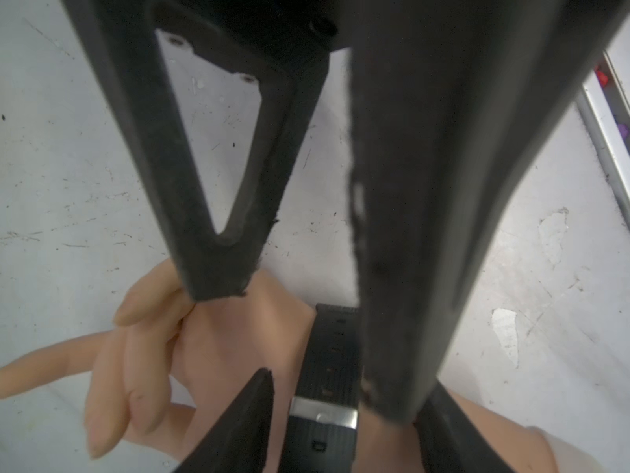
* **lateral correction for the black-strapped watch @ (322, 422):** left 0.3 inches
